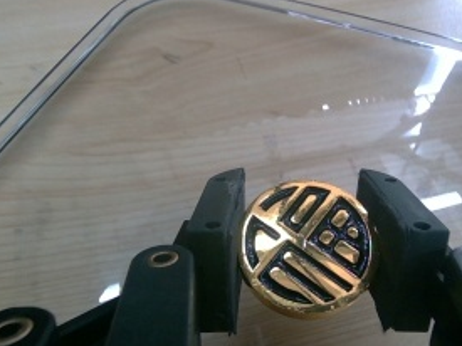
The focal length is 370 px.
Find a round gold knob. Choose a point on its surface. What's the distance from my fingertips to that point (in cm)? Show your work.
Where the fingertips would meet: pixel (298, 212), depth ≈ 11.4 cm
Round gold knob: pixel (308, 259), depth ≈ 8.2 cm
Ahead = object depth - fingertip depth = 8.2 - 11.4 = -3.2 cm
Right of the fingertips ≈ 0.0 cm
Down from the fingertips ≈ 0.9 cm
Distance = sqrt(ahead^2 + right^2 + down^2) = sqrt((-3.2)^2 + 0.0^2 + 0.9^2) = 3.3 cm
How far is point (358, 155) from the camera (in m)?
0.150
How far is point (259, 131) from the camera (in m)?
0.155
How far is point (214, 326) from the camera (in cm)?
7.8
